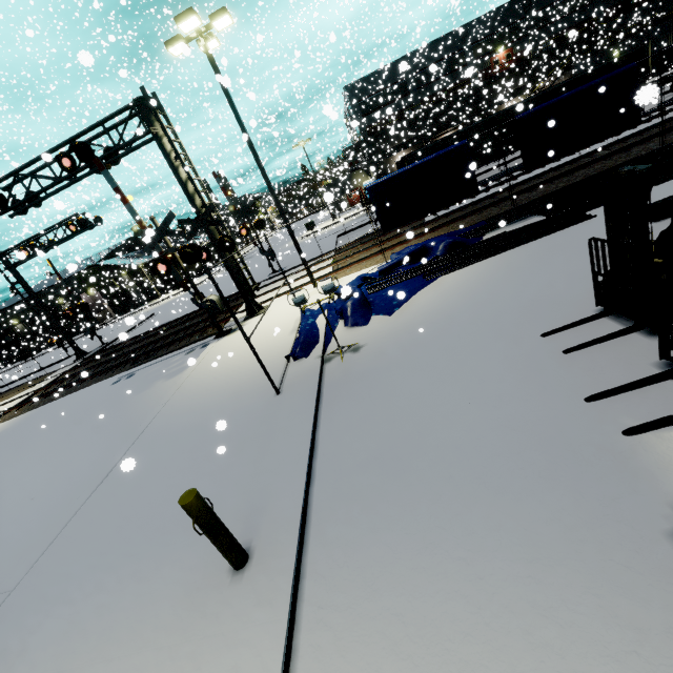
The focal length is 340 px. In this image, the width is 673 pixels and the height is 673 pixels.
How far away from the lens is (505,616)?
2.72 meters

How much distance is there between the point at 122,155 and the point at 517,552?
16882 mm

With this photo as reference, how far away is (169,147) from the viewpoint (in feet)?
41.6

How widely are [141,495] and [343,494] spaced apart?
4081 millimetres

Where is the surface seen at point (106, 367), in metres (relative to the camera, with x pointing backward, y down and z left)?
(-18.23, 1.68, 12.45)

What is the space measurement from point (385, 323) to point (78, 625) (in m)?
7.58

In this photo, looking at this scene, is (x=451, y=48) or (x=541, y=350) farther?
(x=451, y=48)

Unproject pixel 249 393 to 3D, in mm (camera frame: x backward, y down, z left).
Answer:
(-8078, 1376, 2083)

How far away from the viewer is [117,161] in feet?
44.9

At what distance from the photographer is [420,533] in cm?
358

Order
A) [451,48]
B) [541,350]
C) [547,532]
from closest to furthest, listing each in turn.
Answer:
1. [547,532]
2. [541,350]
3. [451,48]

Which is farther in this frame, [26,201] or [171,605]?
[26,201]

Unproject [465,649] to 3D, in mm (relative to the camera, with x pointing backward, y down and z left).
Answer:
(-2635, 2450, -1009)

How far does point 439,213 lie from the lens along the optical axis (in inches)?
734

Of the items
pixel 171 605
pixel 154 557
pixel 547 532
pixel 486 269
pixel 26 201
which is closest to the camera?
pixel 547 532

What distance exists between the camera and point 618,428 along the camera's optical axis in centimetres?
371

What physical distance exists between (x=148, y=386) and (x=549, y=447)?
44.1 feet

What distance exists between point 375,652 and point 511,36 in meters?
62.8

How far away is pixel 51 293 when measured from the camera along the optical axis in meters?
50.0

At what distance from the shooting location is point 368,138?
4553 centimetres

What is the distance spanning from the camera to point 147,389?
41.9 feet

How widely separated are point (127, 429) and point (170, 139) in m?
10.2

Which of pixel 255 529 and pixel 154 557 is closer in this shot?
pixel 255 529
